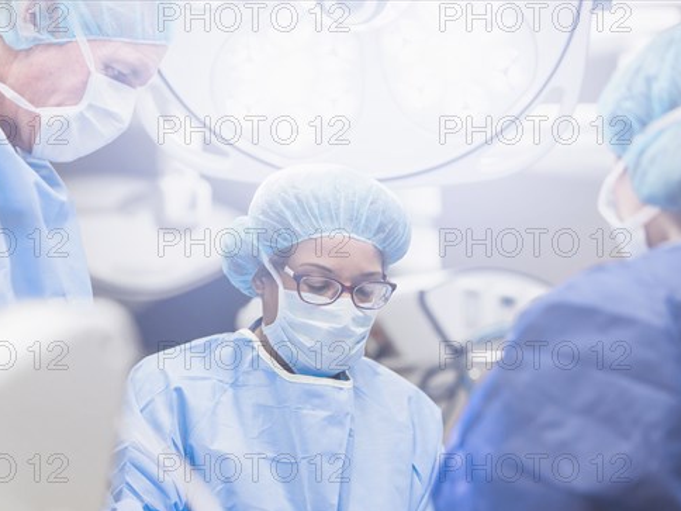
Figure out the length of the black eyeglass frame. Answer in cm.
14cm
